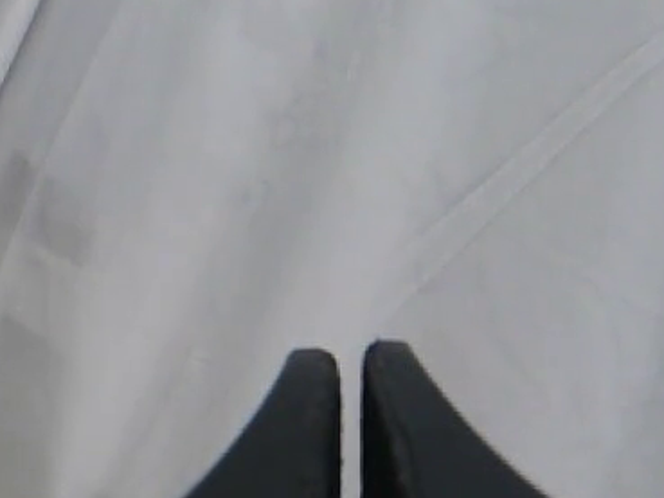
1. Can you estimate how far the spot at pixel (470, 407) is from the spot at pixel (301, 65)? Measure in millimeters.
292 millimeters.
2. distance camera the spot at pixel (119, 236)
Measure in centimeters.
78.4 centimeters.
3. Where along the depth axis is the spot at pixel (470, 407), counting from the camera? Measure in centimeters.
61.2 centimeters.
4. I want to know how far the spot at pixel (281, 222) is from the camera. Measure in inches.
27.4 inches.
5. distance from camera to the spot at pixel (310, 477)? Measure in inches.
3.3 inches.
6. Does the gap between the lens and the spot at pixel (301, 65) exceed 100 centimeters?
No.
